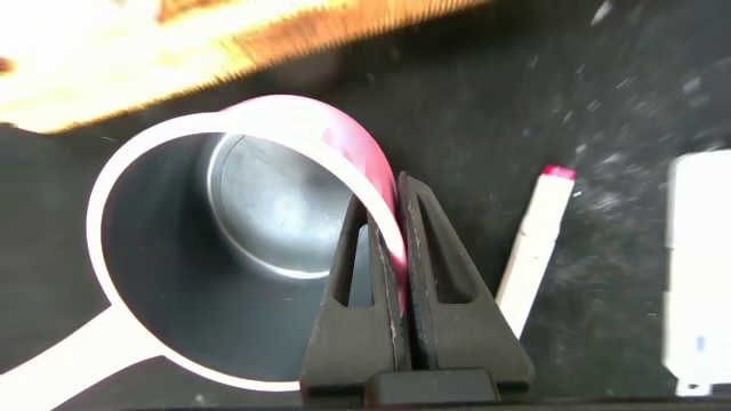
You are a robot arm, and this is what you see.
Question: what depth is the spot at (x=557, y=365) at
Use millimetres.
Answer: The depth is 217 millimetres.

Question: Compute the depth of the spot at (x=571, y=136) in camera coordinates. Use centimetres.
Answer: The camera is 19.2 centimetres from the spot at (x=571, y=136).

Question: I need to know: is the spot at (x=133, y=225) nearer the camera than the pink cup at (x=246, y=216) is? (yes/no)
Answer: Yes

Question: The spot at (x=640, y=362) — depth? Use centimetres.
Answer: Roughly 21.3 centimetres from the viewpoint.

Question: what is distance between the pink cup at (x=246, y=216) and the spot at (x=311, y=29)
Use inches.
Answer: About 3.5 inches, straight-line.

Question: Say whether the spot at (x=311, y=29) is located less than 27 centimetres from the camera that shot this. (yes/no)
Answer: Yes

